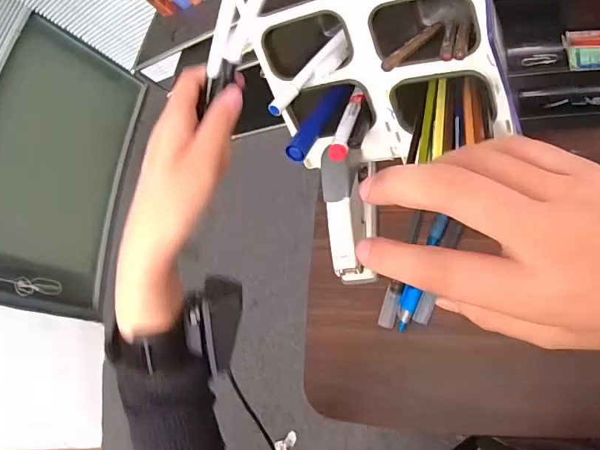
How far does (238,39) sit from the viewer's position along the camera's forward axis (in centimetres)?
28.1

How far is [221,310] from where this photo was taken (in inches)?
12.15

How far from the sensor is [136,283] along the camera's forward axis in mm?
271

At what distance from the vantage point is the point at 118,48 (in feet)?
6.420

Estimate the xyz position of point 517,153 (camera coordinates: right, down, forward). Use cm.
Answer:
(8.0, -2.8, 15.7)

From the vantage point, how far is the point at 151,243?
26.3 centimetres

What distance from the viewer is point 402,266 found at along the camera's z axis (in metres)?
0.160

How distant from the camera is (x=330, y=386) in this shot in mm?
409

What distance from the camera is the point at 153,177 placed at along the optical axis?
26.4 centimetres

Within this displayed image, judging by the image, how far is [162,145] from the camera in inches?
10.47

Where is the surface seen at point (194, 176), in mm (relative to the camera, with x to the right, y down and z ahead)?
(-62, -28, 262)
